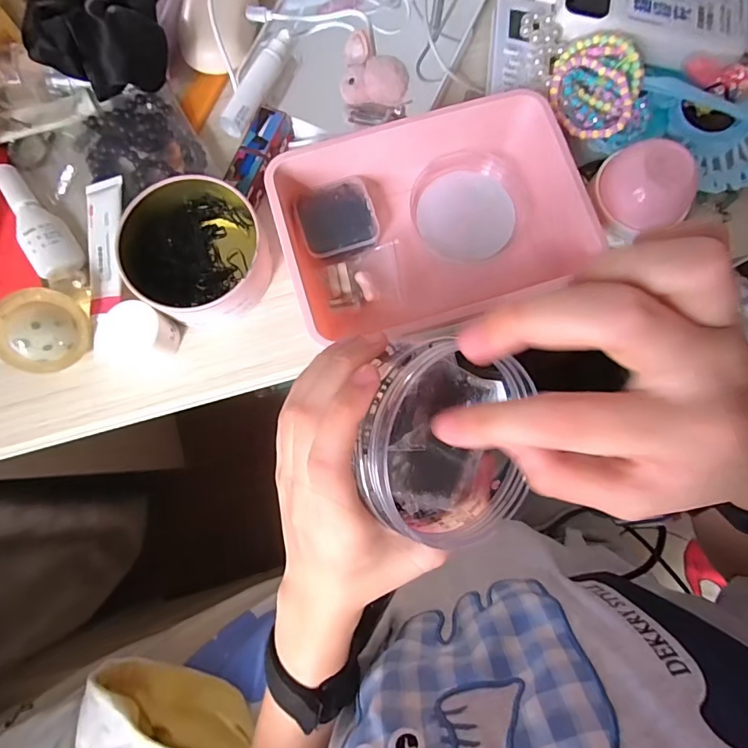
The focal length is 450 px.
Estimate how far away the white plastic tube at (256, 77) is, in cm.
33.4
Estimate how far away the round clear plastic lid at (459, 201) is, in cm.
33.9
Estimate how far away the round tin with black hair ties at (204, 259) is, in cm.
32.5
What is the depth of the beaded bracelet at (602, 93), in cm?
32.7
